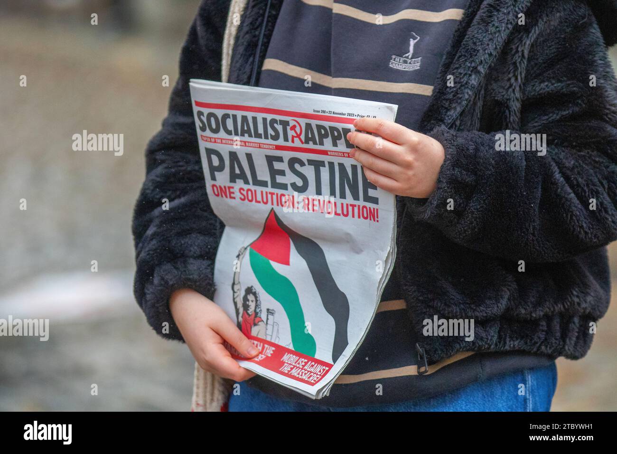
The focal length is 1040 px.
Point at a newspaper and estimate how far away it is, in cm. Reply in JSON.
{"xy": [294, 227], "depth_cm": 126.8}
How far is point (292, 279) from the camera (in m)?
1.28
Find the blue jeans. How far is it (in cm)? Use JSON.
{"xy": [458, 399], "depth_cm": 124.3}
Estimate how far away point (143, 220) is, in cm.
143.2
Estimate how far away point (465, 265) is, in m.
1.25
